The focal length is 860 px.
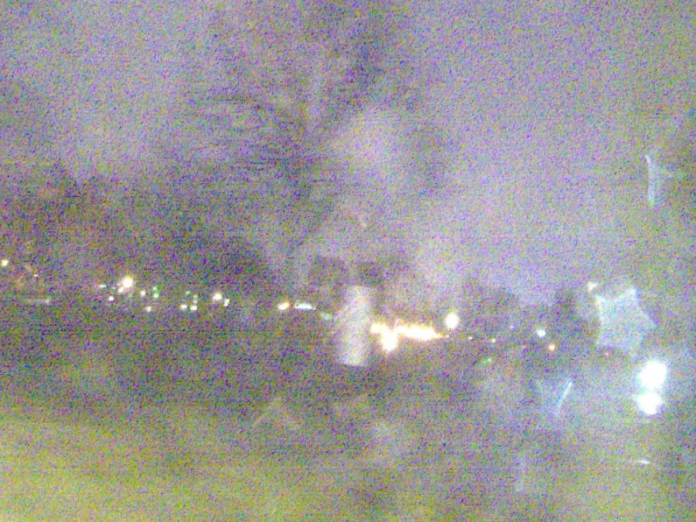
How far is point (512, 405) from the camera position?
62.6 ft

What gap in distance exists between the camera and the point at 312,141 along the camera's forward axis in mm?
16916

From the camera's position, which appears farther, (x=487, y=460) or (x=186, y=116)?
(x=186, y=116)

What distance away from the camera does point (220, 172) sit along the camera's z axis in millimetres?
17034

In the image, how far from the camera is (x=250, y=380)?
1654 centimetres

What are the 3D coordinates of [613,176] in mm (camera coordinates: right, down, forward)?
(1201, -365, 3888)

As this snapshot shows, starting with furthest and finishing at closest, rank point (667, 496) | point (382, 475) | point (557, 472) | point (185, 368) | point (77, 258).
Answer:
point (77, 258)
point (185, 368)
point (557, 472)
point (382, 475)
point (667, 496)

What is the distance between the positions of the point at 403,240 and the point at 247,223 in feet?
15.7

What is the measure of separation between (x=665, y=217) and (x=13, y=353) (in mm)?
16443

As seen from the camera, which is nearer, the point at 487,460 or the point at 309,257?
the point at 487,460

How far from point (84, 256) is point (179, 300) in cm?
901

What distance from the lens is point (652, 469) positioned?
3727 millimetres

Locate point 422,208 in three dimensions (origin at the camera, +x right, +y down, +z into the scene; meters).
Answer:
(1.54, -1.03, 17.77)

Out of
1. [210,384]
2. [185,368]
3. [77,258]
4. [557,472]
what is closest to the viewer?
[557,472]

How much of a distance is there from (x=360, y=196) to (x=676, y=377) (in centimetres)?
1377

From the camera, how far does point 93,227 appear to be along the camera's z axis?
49.1 meters

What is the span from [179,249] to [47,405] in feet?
131

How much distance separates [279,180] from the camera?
53.4 feet

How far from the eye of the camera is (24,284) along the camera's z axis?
55037mm

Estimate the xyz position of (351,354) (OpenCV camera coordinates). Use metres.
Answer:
(0.08, 1.87, 17.80)

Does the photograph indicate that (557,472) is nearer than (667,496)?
No

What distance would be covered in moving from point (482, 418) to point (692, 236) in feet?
37.1

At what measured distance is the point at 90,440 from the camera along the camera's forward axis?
892 cm
